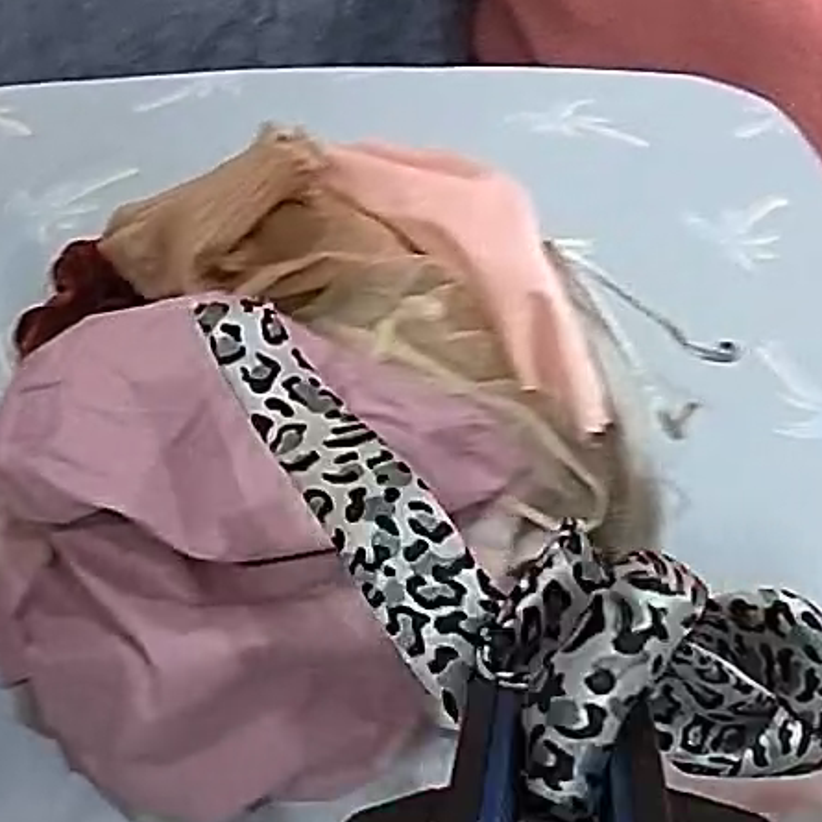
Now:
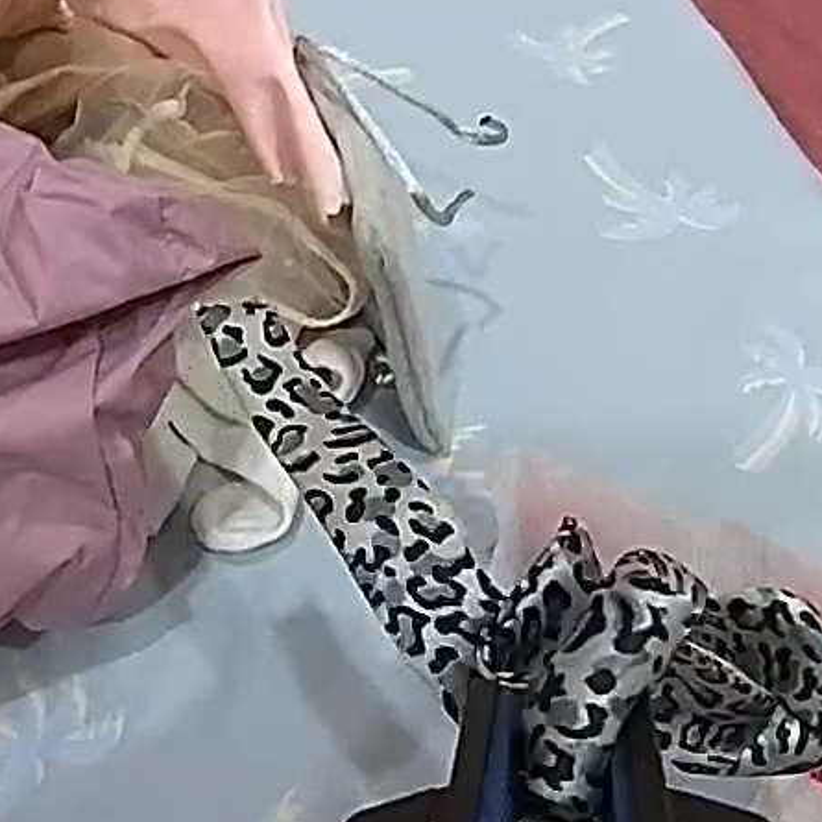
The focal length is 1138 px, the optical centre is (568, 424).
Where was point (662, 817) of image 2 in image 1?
on the gripper
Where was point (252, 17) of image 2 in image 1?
[515, 227]
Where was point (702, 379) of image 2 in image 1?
out of view
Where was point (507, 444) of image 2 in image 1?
hidden
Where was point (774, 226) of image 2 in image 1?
out of view
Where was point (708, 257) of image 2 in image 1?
out of view
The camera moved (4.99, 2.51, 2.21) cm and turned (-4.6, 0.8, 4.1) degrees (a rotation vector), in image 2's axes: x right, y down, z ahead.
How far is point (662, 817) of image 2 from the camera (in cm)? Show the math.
In image 1: it moves with the camera, so can't triangulate
Depth by eye ≈ 9.5 cm
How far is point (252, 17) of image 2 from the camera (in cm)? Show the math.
In image 1: (515, 227)
Lens distortion: too large to triangulate
Depth by eye ≈ 23.5 cm
